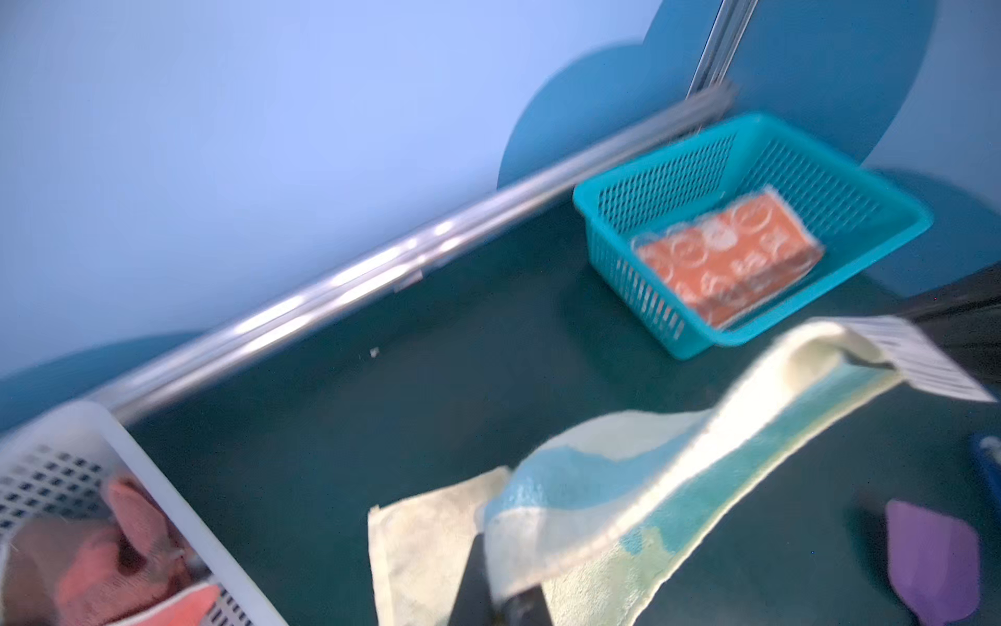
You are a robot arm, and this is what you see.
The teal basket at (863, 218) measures 12.8 inches across.
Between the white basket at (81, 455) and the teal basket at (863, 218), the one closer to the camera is the white basket.
